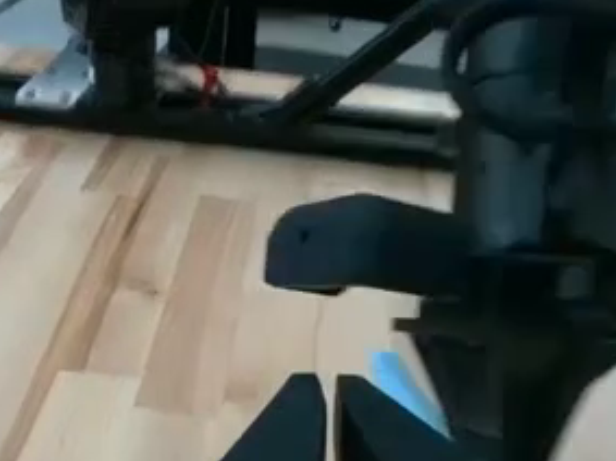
If I'm looking through this camera, how far away is the spot at (27,133)? About 575 mm.
The spot at (142,48) is how far from the camera? About 585 mm.
Compare the spot at (514,94) with the spot at (131,5): which one is closer to the camera? The spot at (514,94).
Please report the distance between the lens and the spot at (79,238). About 459 mm.
